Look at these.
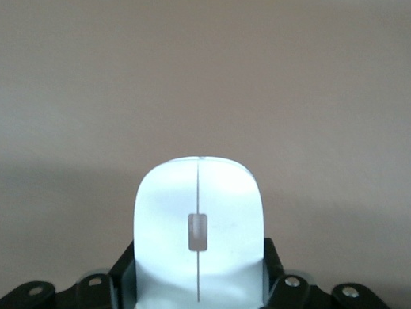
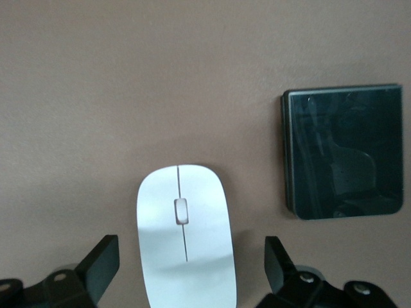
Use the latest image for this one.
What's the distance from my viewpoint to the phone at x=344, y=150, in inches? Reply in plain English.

Maybe 6.1 inches.

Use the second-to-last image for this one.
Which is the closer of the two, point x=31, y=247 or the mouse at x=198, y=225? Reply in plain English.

I'd say the mouse at x=198, y=225.

